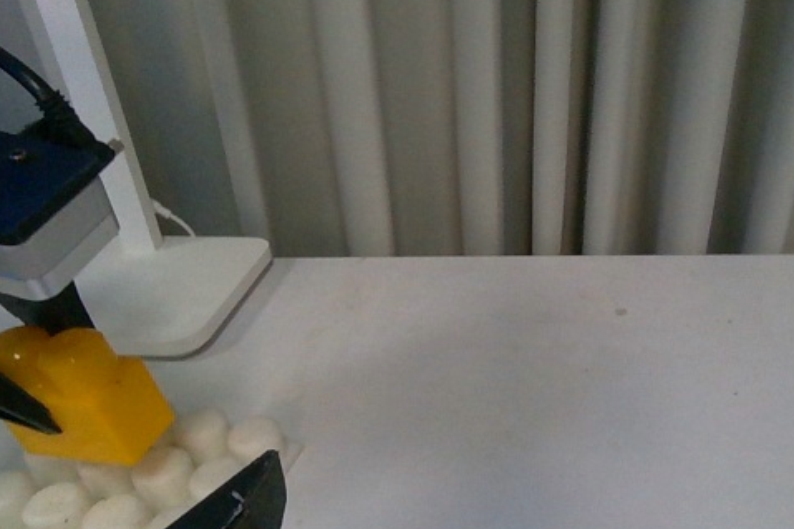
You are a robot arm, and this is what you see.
> Could you tell me how far to the left or right the yellow block near column 110, row 408 is from the fingers (centimeters)? Number only. Use signs: + is left.
15.9
> If the gripper moves 20 cm in the direction it points, is it still short of the yellow block near column 110, row 408, or not? Return a boolean.
false
